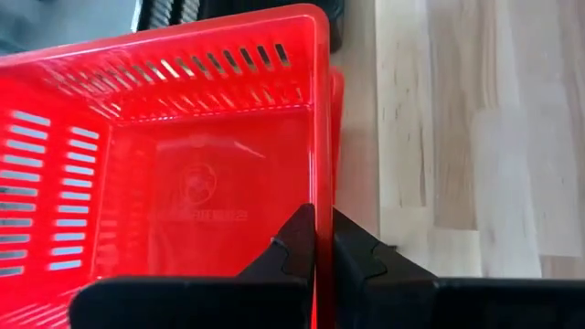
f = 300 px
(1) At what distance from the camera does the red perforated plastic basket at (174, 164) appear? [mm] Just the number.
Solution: 209
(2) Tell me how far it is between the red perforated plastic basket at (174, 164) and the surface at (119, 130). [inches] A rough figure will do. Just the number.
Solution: 2
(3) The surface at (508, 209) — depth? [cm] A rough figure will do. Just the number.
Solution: 27
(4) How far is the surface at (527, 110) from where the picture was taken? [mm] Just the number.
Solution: 277
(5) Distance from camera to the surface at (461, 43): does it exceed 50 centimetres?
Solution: No.
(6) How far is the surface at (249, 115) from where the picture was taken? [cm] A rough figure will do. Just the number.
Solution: 20
